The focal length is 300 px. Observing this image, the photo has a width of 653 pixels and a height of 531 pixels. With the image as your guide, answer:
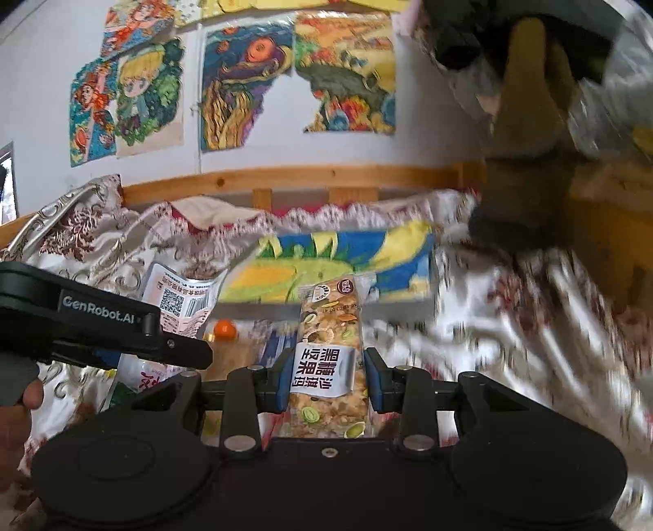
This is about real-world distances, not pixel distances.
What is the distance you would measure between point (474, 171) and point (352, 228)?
13.69 inches

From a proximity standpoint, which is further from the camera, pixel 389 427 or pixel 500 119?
pixel 500 119

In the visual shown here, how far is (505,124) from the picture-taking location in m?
0.31

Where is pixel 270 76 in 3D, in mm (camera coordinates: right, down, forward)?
(-157, -538, 657)

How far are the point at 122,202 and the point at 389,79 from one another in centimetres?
79.1

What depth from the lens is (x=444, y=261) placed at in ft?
1.41

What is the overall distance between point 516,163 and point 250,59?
2.328ft

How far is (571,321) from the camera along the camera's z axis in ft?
0.69

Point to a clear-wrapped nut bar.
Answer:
[331,351]

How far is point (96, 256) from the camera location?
21.15 inches

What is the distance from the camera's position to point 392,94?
0.67m

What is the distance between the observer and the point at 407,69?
0.64 m

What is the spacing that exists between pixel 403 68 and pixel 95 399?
91.2 centimetres

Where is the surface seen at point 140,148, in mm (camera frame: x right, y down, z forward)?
(-567, -401, 720)

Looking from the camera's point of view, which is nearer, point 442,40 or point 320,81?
point 442,40

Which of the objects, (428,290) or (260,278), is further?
(260,278)

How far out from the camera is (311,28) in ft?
1.97

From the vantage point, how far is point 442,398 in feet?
0.29
